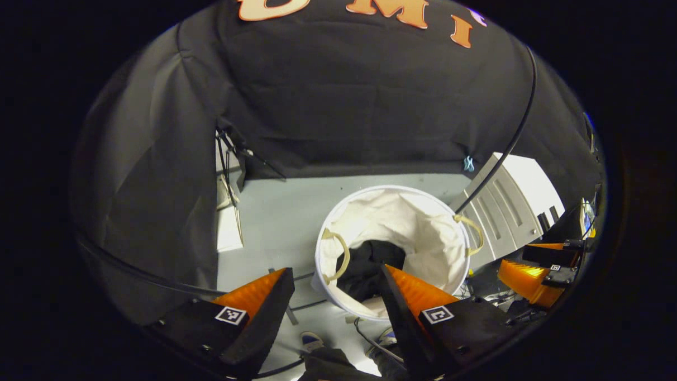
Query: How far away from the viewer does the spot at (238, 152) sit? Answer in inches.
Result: Around 32.7 in
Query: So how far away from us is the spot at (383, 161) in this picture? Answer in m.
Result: Around 1.064 m
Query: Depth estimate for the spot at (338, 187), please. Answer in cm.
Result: Around 106.9 cm
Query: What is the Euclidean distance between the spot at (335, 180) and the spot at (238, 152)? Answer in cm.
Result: Around 60.4 cm
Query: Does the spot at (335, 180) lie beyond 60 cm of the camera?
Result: Yes
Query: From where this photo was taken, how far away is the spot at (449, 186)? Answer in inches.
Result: Around 43.8 in
